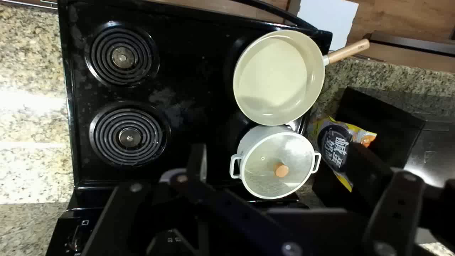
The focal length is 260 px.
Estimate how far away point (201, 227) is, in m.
0.097
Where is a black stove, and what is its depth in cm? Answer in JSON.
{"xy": [150, 52], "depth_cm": 71.5}
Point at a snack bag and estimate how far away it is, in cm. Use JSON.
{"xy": [332, 133], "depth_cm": 87.0}
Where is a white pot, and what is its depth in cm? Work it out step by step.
Location: (274, 147)
Edge pixels: (243, 137), (302, 184)
Apparent size = √((302 − 243)² + (184 − 137)²) = 75 px
True size ≈ 25.4 cm
Depth = focal length × true size ÷ apparent size = 260 × 25.4 ÷ 75 = 88.1 cm
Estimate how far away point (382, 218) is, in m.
0.084
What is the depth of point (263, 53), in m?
0.773
